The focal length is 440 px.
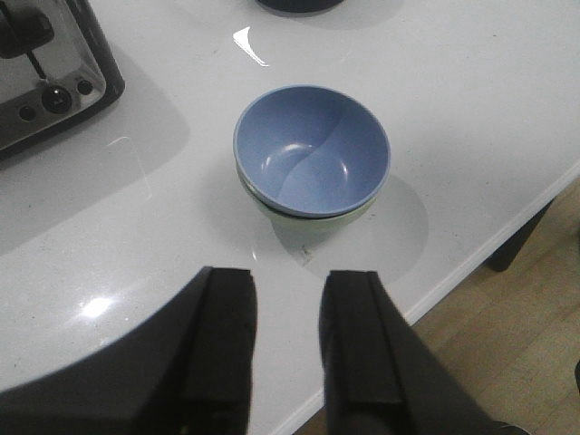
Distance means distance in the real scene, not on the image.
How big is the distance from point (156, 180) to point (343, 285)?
37.8 centimetres

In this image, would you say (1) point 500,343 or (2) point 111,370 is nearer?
(2) point 111,370

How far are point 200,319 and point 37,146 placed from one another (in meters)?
0.471

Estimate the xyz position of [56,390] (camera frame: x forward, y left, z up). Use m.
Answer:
(0.066, 0.034, -0.028)

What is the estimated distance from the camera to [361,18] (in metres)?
0.605

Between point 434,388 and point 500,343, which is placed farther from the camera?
point 500,343

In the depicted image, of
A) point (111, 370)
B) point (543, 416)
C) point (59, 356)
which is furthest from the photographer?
point (543, 416)

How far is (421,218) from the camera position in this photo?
16.46 inches

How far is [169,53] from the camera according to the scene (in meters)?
0.570

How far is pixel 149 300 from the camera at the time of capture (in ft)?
1.236

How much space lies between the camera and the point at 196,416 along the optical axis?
75 mm

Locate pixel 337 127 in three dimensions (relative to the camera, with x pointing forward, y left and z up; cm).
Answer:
(42.9, -4.5, 6.8)

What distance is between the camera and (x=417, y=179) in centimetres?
44.5

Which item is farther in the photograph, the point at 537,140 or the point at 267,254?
the point at 537,140

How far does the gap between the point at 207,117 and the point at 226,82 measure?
0.204 ft

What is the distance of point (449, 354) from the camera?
109.4 cm

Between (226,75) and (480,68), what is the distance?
30.8cm

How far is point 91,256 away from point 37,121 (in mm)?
154

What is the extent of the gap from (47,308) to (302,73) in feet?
1.205

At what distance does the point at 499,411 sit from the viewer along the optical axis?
1019mm

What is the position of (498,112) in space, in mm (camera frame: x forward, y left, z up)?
(495, -230, 94)

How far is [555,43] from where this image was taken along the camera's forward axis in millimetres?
563

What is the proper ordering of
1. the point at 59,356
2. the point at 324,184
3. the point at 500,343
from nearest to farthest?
the point at 59,356 < the point at 324,184 < the point at 500,343
